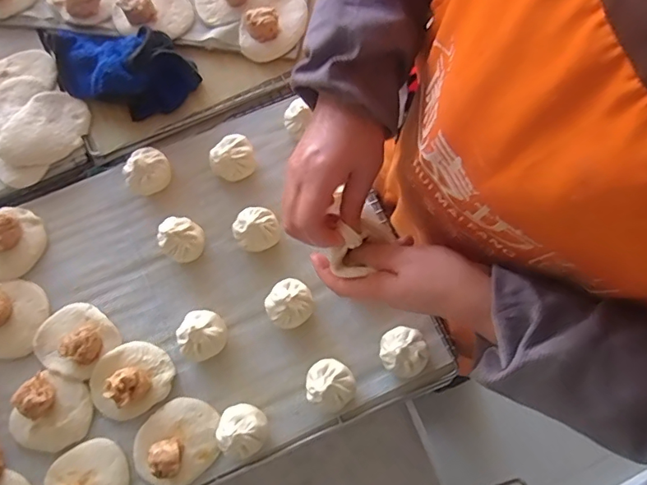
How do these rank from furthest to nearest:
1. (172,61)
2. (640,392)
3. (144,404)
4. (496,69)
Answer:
(172,61), (144,404), (640,392), (496,69)

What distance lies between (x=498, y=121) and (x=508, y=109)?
0.033 ft

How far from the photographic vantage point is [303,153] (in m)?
0.387

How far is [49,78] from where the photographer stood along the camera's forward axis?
0.638 m

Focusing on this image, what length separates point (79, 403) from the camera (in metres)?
0.547

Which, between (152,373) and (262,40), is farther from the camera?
(262,40)

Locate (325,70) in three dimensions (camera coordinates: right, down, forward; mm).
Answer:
(2, -128, 366)

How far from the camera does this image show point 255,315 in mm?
583

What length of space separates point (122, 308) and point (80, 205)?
0.472 feet

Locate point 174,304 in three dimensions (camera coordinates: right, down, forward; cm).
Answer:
(-17.8, 7.4, 58.6)

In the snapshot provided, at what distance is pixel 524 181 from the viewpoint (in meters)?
0.269

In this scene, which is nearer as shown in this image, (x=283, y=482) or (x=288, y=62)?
(x=283, y=482)

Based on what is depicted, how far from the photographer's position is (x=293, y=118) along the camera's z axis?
1.993ft

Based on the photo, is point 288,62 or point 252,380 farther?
point 288,62

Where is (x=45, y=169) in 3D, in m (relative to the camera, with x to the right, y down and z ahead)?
(-0.347, -0.091, 0.608)

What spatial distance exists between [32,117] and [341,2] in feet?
1.486

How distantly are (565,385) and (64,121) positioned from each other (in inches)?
24.49

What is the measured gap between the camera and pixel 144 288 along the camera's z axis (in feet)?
1.931

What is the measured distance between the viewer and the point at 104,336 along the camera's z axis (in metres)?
0.561

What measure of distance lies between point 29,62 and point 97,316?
1.176 ft

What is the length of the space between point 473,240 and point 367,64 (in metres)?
0.153

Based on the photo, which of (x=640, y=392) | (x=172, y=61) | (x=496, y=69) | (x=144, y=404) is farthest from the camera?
(x=172, y=61)

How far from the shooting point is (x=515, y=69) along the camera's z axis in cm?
24.8
